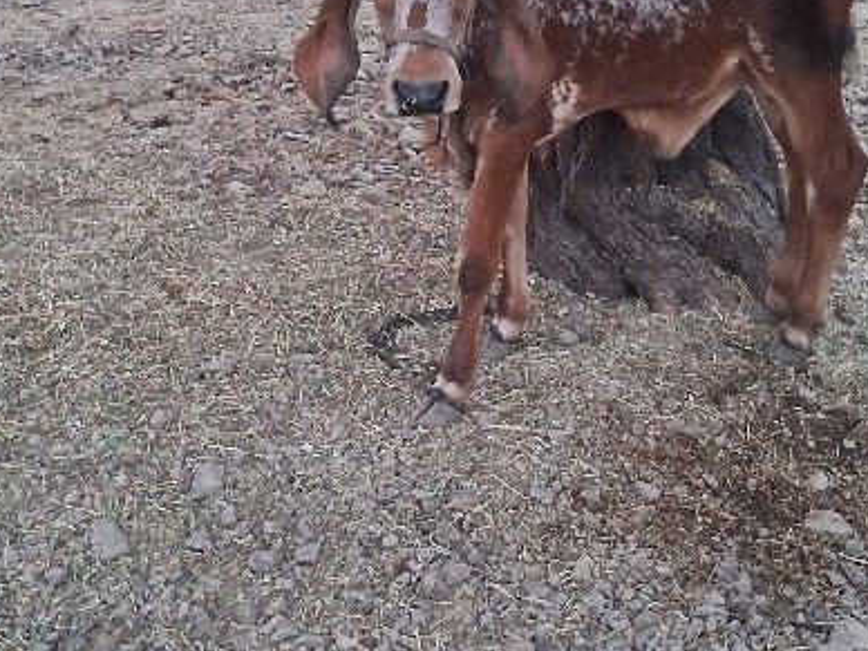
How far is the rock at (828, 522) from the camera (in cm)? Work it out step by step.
Edge pixels: (802, 526), (852, 527)
Actual size: about 13.7 cm
Size in pixels = sqrt((852 - 802)^2 + (527 - 526)^2) = 50 px
Focal length: about 1300 px
Distance = focal length * actual size / size in pixels = 1300 * 13.7 / 50 = 356.2 cm
